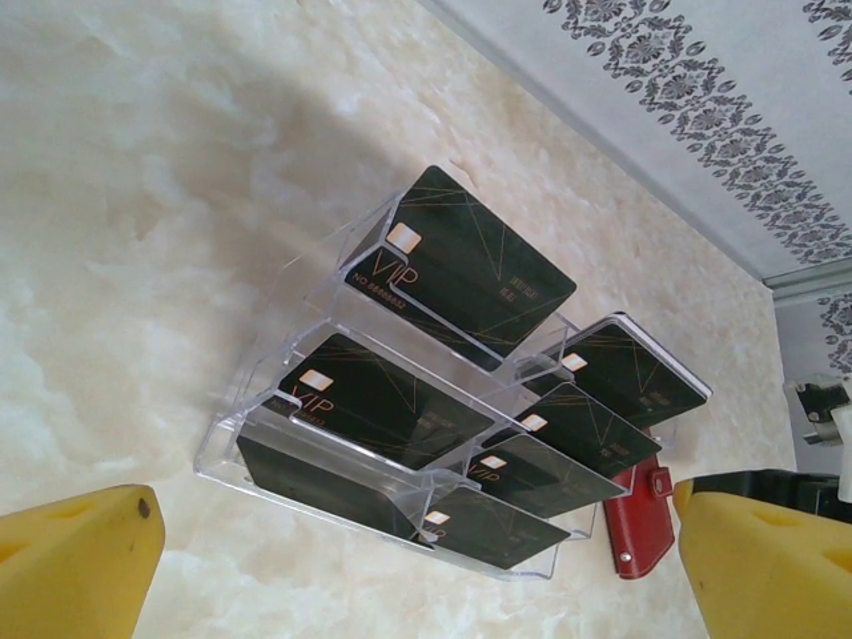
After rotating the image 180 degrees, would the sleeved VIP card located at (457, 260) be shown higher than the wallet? No
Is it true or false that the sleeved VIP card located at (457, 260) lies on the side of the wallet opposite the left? False
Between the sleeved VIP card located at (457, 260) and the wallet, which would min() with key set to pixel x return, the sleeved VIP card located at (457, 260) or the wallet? The sleeved VIP card
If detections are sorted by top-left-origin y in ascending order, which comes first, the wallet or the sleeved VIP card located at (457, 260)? The sleeved VIP card
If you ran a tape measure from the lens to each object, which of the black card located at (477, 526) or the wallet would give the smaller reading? The black card
